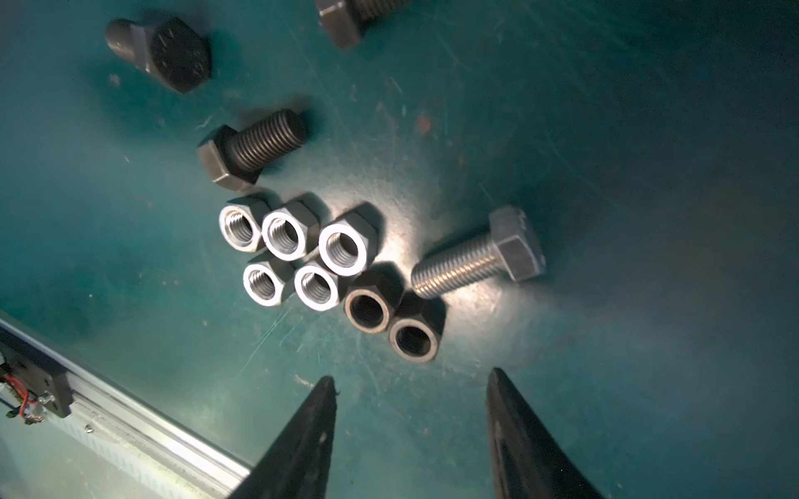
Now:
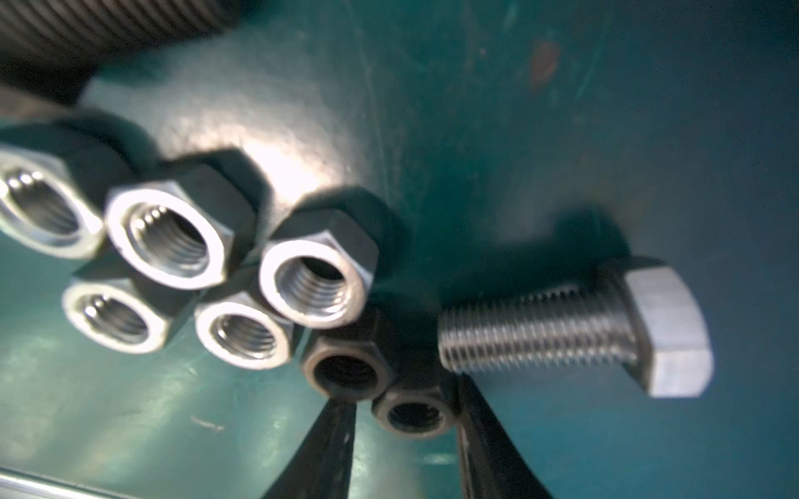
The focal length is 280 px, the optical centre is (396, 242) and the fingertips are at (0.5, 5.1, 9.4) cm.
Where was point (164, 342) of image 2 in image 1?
[281, 299]
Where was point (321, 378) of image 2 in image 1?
[354, 316]
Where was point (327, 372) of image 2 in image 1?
[358, 313]
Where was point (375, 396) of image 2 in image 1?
[384, 325]
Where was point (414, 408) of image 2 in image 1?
[415, 340]
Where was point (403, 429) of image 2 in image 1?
[409, 354]
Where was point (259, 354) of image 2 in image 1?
[324, 302]
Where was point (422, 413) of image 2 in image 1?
[418, 340]
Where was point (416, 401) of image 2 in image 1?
[408, 325]
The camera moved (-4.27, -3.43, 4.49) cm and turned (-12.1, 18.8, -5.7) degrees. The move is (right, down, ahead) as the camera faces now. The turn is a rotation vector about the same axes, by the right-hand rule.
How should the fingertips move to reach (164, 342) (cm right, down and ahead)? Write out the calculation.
In image 1: (281, 299)
Lens distortion: small
Without the rotation = (281, 299) rotated by (12.1, -18.8, 5.7) degrees = (152, 225)
Shift in y = 225 - 342 = -117 px
Pixels from centre = 225 - 242 = -17 px
Depth = (focal length · move down - pixels from centre · move ahead) / shift = (280 · (-3.43) - (-17) · 4.49) / (-117) = (-960.4 - (-76.33)) / (-117) = -884.07 / (-117) = 7.6 cm
Right of the camera ≈ -6.3 cm
Down from the camera ≈ 2.5 cm
Offset = (right, down, depth) - fingertips = (-6.3, 2.5, 7.6) - (0.5, 5.1, 9.4) = (-6.8, -2.6, -1.8) cm
Would the fingertips close on that exact spot? no
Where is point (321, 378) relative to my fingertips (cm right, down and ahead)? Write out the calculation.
In image 1: (354, 316)
Lens distortion: small
Without the rotation = (354, 316) rotated by (12.1, -18.8, 5.7) degrees = (249, 250)
Shift in y = 250 - 378 = -128 px
Pixels from centre = 250 - 242 = 8 px
Depth = (focal length · move down - pixels from centre · move ahead) / shift = (280 · (-3.43) - 8 · 4.49) / (-128) = (-960.4 - 35.92) / (-128) = -996.32 / (-128) = 7.8 cm
Right of the camera ≈ -2.1 cm
Down from the camera ≈ 3.5 cm
Offset = (right, down, depth) - fingertips = (-2.1, 3.5, 7.8) - (0.5, 5.1, 9.4) = (-2.6, -1.6, -1.6) cm
Would the fingertips close on that exact spot? no
